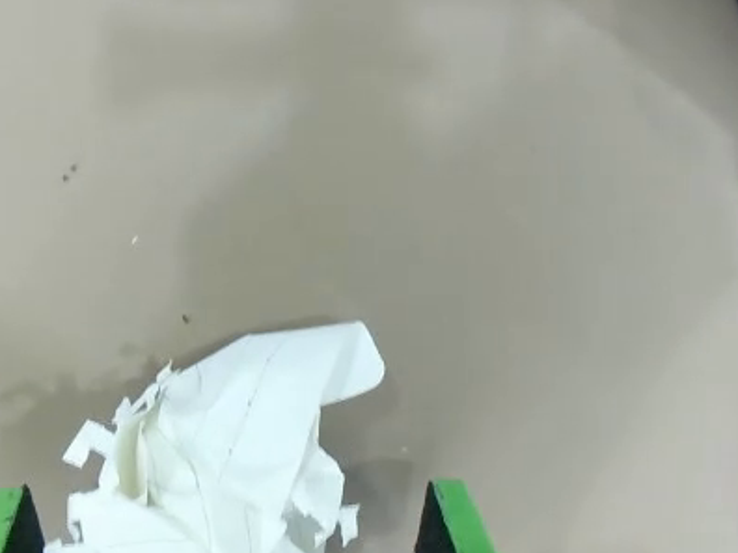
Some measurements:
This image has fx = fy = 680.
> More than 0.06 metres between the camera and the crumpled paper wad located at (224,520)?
Yes
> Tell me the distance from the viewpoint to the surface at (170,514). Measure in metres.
About 0.109 metres
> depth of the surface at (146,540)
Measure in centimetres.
About 10.5 centimetres
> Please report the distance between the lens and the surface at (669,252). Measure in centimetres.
About 13.7 centimetres
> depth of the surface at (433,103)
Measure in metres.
About 0.122 metres
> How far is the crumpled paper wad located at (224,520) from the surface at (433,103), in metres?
About 0.083 metres
